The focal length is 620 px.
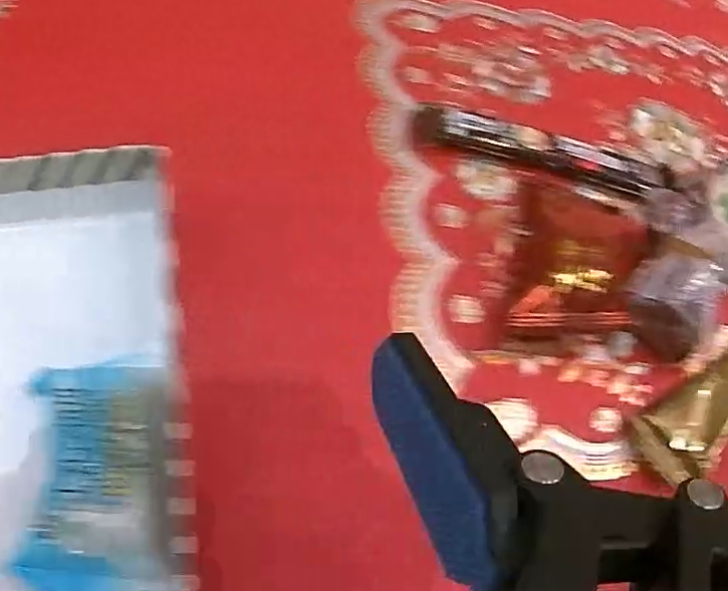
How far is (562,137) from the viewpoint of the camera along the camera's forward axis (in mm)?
299

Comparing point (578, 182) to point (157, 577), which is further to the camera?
point (578, 182)

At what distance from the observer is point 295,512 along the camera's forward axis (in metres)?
0.201

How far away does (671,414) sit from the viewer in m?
0.226

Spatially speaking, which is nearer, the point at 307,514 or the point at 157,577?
the point at 157,577

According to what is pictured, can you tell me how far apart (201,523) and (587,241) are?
178mm

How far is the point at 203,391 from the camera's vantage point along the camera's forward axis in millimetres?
213

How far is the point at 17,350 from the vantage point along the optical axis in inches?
7.80

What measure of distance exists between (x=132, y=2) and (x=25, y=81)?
0.277 ft

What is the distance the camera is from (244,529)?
194mm

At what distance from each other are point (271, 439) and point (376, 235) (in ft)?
0.316

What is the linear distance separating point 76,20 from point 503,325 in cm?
27.1

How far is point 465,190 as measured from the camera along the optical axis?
28.1 cm

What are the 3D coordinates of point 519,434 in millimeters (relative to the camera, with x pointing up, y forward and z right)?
(-54, 229, 61)

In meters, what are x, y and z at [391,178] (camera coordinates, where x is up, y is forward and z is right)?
(0.052, 0.276, 0.013)

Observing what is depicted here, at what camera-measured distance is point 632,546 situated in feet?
0.244

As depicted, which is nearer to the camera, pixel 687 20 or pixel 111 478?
pixel 111 478

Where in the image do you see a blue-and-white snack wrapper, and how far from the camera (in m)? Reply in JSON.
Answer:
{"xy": [96, 484], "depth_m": 0.164}
